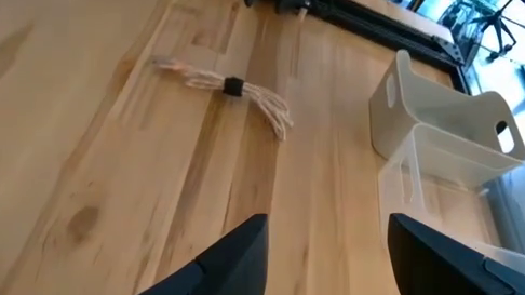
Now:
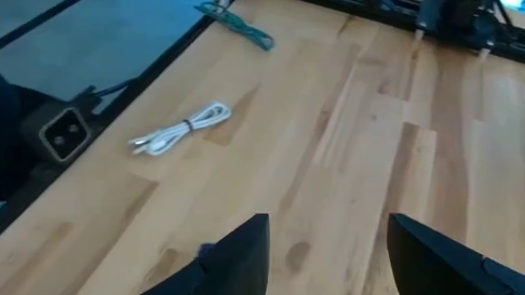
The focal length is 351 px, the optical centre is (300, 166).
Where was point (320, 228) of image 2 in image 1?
[114, 190]
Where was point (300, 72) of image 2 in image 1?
[97, 13]
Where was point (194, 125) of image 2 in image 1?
out of view
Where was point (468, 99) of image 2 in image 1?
[284, 56]
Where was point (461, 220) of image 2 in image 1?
[270, 173]
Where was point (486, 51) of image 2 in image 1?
[304, 11]
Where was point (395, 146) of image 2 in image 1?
[208, 100]
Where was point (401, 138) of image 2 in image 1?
[214, 93]
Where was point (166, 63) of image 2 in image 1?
out of view
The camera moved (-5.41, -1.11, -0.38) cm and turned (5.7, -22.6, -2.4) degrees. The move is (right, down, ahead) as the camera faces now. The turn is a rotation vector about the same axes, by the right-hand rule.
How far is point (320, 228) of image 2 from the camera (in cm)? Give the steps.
Same point in image 1: (114, 190)
Lens distortion: small
Without the rotation = (114, 190) rotated by (-5.7, 22.6, 2.4) degrees = (265, 217)
Disparity in x = 265 - 320 = -55 px
Pixels from centre = 265 - 300 = -35 px
Depth = (focal length * move right - pixels from centre * move ahead) / disparity = (351 * (-5.41) - (-35) * (-0.38)) / (-55) = (-1898.91 - 13.3) / (-55) = -1912.21 / (-55) = 34.8 cm
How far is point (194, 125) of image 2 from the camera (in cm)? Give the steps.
Same point in image 1: out of view, so can't triangulate
Estimated depth: about 39.3 cm
